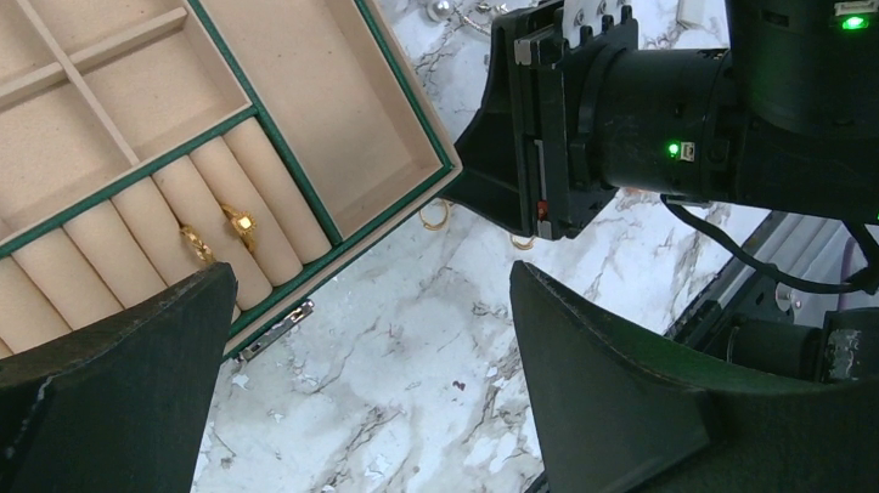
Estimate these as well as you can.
The depth of the green jewelry box @ (146, 80) relative to the pearl @ (439, 7), from the camera's perspective: closer.
If the pearl @ (439, 7) were picked up and set down at the green jewelry box @ (146, 80), it would have traveled across the image to the left.
